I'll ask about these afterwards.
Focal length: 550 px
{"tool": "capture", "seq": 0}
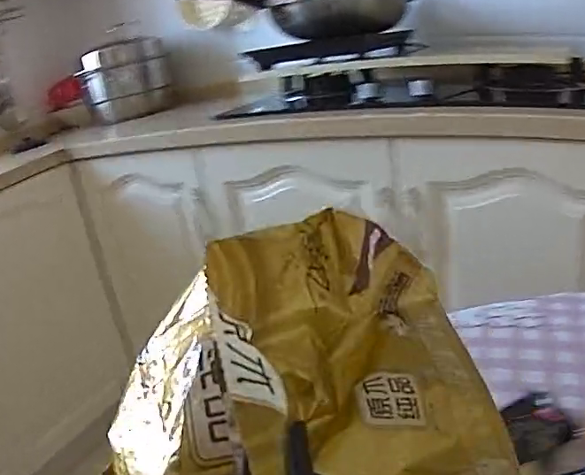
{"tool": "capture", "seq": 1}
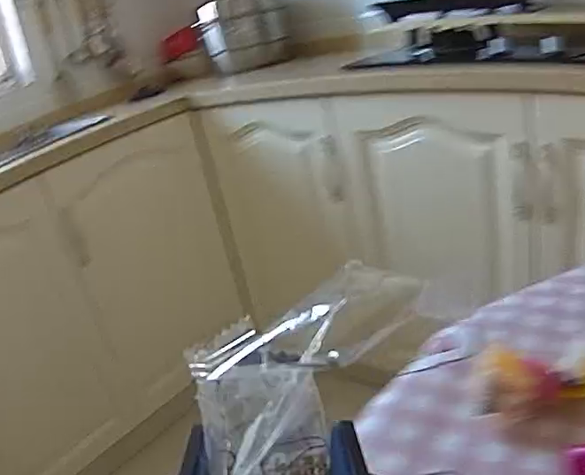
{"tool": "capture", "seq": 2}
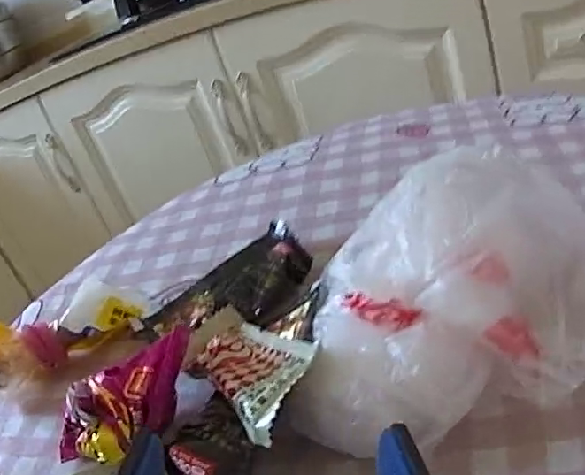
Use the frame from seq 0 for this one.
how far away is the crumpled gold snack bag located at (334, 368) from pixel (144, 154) 108.1 cm
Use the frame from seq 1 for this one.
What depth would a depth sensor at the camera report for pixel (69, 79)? 162.5 cm
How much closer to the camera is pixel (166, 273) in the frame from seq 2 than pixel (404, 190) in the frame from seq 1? 74.3 cm
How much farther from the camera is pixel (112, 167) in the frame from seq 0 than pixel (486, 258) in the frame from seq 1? 21.7 cm
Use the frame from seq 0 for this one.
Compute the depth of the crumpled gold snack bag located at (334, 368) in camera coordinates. 14.0 cm
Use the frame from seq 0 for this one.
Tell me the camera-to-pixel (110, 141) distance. 117.8 cm
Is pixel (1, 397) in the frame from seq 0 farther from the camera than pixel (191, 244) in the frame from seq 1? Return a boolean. false
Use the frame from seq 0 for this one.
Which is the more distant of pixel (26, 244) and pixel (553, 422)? pixel (26, 244)
